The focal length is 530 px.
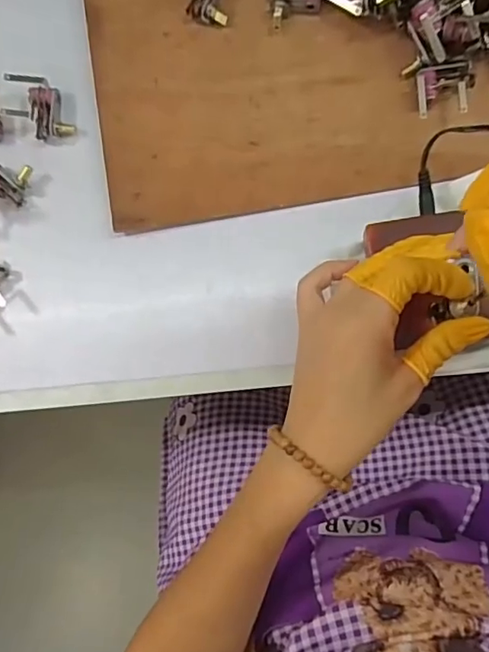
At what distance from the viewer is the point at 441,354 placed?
0.27 metres

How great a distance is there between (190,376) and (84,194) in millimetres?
145

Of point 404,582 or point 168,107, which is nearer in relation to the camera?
point 404,582

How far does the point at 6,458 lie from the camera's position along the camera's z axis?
1.32 m

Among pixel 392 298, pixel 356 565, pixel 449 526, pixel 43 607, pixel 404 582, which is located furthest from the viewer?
pixel 43 607

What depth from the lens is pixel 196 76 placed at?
37.6 cm

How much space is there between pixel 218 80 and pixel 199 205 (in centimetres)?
8.4

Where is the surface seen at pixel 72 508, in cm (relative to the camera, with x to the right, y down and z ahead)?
(-47.6, 50.5, 144.2)

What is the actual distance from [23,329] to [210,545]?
20.1 cm

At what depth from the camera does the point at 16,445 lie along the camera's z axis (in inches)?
52.49

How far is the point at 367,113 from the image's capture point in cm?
35.8

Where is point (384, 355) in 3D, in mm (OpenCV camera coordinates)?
(69, 15, 262)

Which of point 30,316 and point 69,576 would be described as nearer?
point 30,316

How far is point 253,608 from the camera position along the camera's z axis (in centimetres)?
33.3

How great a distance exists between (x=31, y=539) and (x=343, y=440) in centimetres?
137.4

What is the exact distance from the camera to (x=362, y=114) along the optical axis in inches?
14.12

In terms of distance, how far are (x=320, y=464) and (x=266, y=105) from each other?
0.779ft

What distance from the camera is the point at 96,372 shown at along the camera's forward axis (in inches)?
14.63

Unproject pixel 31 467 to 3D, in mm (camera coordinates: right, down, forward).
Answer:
(-555, 369, 1369)

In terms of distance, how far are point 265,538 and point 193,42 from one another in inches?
12.68

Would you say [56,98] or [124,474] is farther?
[124,474]

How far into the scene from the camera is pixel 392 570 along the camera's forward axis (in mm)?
341

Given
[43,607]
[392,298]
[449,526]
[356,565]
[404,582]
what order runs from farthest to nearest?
1. [43,607]
2. [449,526]
3. [356,565]
4. [404,582]
5. [392,298]
